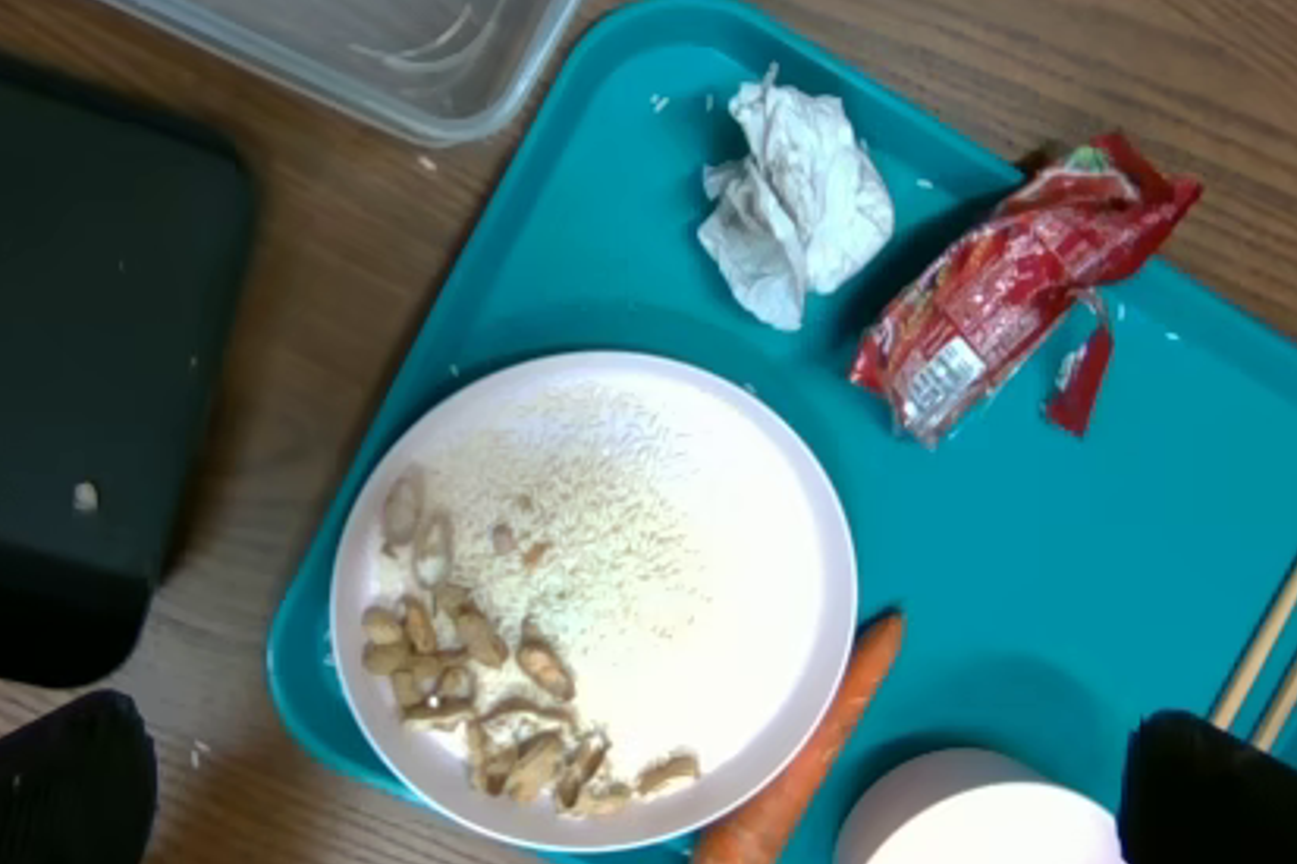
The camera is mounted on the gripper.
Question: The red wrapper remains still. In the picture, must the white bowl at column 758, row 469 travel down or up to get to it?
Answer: up

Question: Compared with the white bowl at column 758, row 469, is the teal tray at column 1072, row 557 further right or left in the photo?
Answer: right

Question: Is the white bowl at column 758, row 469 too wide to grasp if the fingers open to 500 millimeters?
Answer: No.

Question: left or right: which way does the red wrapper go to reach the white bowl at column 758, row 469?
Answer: left

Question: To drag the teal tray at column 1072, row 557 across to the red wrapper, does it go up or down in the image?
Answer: up

